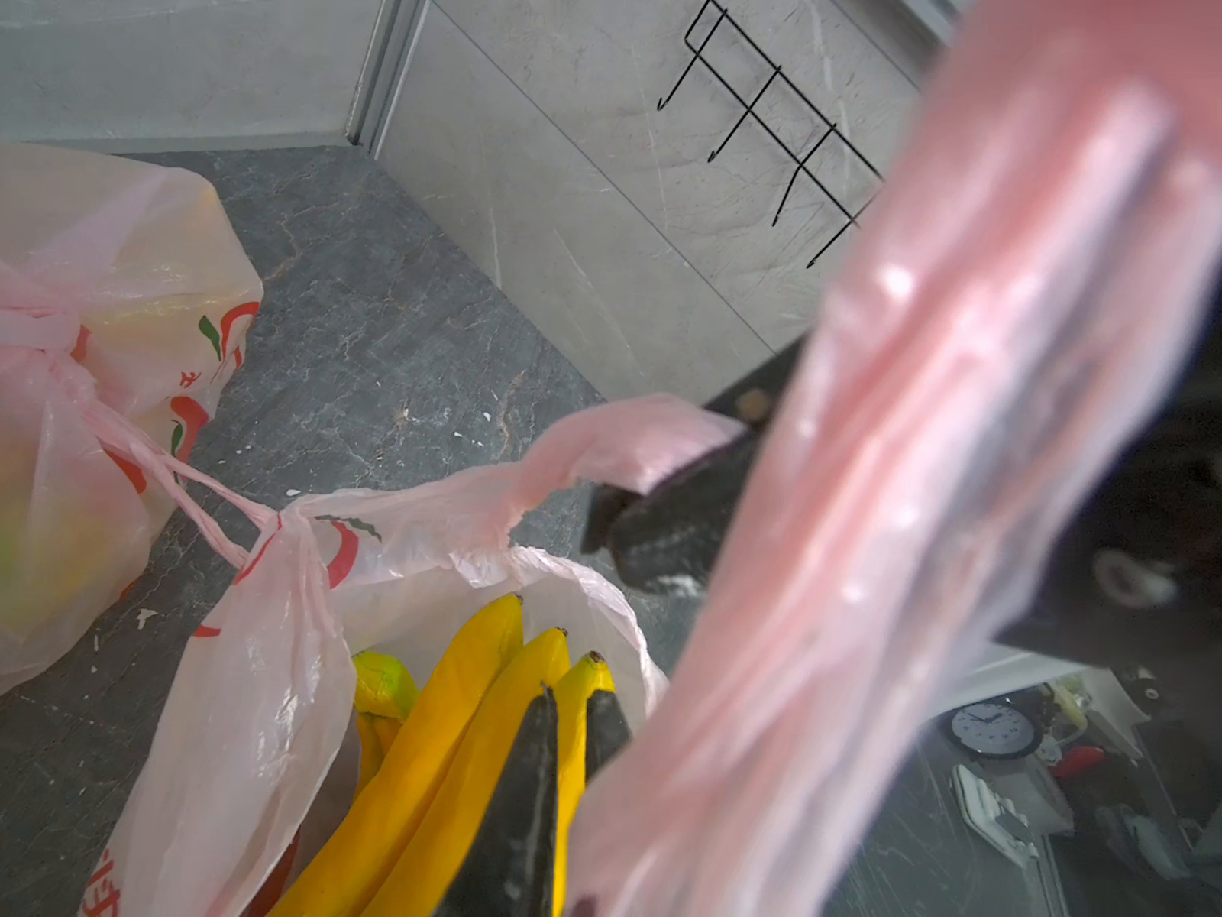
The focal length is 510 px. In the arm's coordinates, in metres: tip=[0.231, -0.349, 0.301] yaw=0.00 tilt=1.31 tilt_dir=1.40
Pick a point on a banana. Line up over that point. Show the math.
Banana: pixel (417, 883)
Going straight down, the gripper lands at: (276, 895)
Gap right in the picture ≈ -0.007 m (measured in the arm's xy plane; from this camera angle, the point appears right of the landing spot)
Gap up in the picture ≈ -0.017 m (measured in the arm's xy plane; from this camera angle, the point appears above the landing spot)
Picture right, in the arm's axes = (cos(yaw), sin(yaw)) = (cos(0.00), sin(0.00)) = (1.000, 0.000)
Picture up, in the arm's axes = (-sin(yaw), cos(yaw)) = (0.000, 1.000)
Move = gap right × picture right + gap up × picture up = -0.007 × (1.000, 0.000) + (-0.017) × (0.000, 1.000) = (-0.007, -0.017) m
Target = tip + move = (0.231, -0.349) + (-0.007, -0.017) = (0.224, -0.366) m
Distance to move = √((-0.007)² + (-0.017)²) = 0.018 m
Lined up before the move (within 0.02 m)? 0.018 < 0.02, so yes
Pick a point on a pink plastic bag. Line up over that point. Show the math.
Pink plastic bag: pixel (50, 284)
Going straight down, the gripper lands at: (276, 895)
Gap right in the picture ≈ -0.187 m
Gap up in the picture ≈ 0.172 m
Picture right, in the arm's axes = (cos(yaw), sin(yaw)) = (cos(0.00), sin(0.00)) = (1.000, 0.000)
Picture up, in the arm's axes = (-sin(yaw), cos(yaw)) = (0.000, 1.000)
Move = gap right × picture right + gap up × picture up = -0.187 × (1.000, 0.000) + 0.172 × (0.000, 1.000) = (-0.187, 0.172) m
Target = tip + move = (0.231, -0.349) + (-0.187, 0.172) = (0.044, -0.177) m
Distance to move = √((-0.187)² + 0.172²) = 0.254 m
Lined up before the move (within 0.02 m)? 0.254 ≥ 0.02, so no
